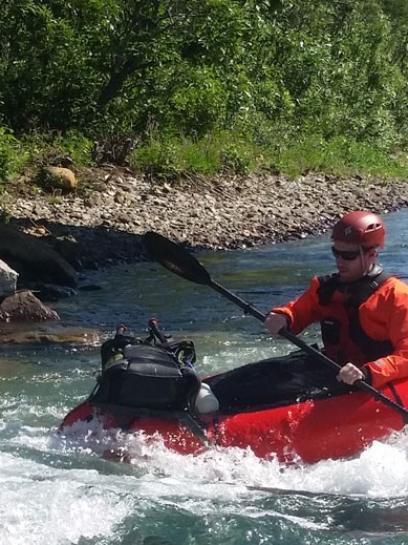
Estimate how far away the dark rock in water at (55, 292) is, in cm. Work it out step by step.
Edge pixels: (32, 292), (76, 292)
Physical span ≈ 37.9 cm
Apparent span = 76 - 32 = 44 px
Focal length ≈ 1180 px
Depth = focal length · physical span / apparent span = 1180 · 37.9 / 44 = 1016.4 cm
